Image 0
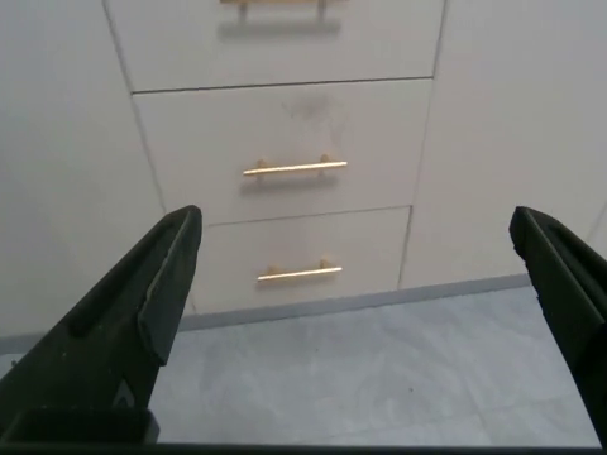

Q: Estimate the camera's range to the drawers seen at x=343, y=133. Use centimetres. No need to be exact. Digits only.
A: 58
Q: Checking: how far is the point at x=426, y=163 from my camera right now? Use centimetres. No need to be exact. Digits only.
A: 64
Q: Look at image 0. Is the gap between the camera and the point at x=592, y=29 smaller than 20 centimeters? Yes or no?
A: No.
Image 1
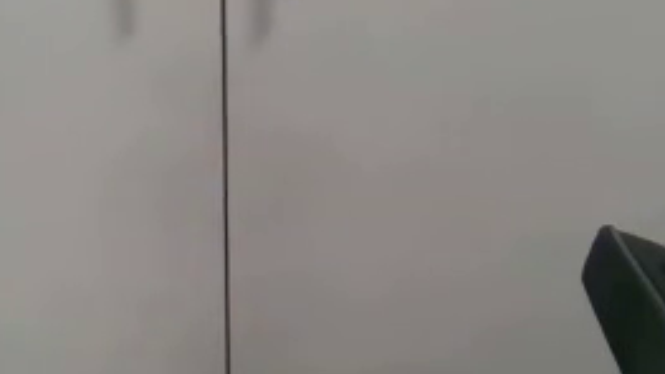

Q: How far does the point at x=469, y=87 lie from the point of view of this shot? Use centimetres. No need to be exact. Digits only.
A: 51
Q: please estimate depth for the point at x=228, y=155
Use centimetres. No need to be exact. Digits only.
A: 53
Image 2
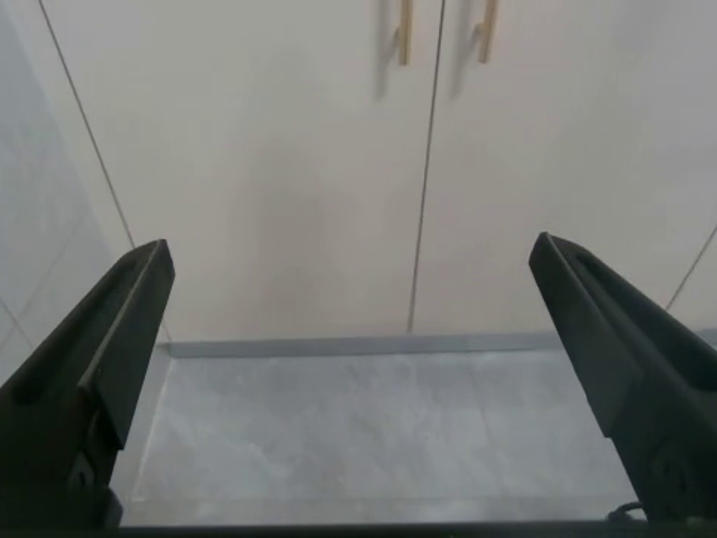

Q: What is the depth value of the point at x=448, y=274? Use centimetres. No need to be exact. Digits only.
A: 69
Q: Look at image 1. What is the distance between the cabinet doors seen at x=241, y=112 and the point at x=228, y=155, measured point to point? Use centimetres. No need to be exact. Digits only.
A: 3
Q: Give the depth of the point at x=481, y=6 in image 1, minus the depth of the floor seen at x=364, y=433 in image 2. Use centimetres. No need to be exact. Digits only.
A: -29
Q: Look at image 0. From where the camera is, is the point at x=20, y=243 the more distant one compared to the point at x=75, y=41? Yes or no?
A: Yes.
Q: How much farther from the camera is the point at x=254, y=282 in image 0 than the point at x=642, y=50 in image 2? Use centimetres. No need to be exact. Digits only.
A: 26
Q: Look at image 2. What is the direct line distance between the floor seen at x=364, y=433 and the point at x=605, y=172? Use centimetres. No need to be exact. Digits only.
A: 50
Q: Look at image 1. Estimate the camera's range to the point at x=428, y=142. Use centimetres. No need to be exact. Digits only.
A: 53
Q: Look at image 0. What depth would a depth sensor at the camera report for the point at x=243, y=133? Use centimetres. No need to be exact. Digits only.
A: 56
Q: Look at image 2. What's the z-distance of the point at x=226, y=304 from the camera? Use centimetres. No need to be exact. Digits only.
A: 70
